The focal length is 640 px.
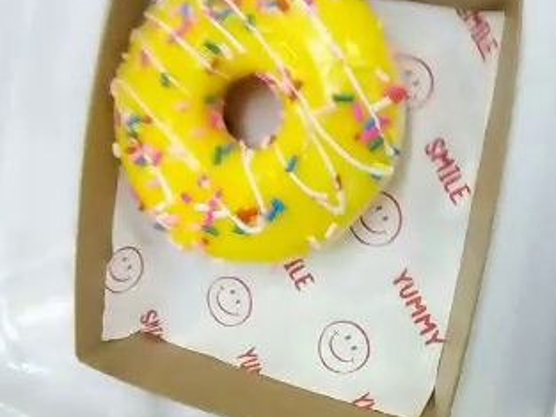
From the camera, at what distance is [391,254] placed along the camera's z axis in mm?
200

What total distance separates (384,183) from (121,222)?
10.9 centimetres

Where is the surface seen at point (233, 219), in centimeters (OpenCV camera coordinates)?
(-1.3, 0.3, 18.7)

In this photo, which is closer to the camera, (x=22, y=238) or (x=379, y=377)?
(x=379, y=377)

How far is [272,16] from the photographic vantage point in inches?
6.80

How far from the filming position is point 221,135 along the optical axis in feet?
0.64

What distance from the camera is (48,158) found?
258mm

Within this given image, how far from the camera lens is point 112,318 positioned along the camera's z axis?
235 mm

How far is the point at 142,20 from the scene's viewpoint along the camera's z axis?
21.2 centimetres

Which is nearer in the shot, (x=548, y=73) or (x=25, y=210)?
(x=548, y=73)

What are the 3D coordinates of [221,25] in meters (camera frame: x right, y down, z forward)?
(-0.017, -0.052, 0.180)

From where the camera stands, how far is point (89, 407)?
252mm

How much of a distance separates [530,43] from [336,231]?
8.1cm

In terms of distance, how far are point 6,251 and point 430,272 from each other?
18.7 cm

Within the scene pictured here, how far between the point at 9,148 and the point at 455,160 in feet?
0.62

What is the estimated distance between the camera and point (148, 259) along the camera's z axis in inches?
9.33

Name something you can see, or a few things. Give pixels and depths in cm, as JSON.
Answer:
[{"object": "yellow donut", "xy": [254, 103], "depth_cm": 20.6}]

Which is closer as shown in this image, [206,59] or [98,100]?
[206,59]
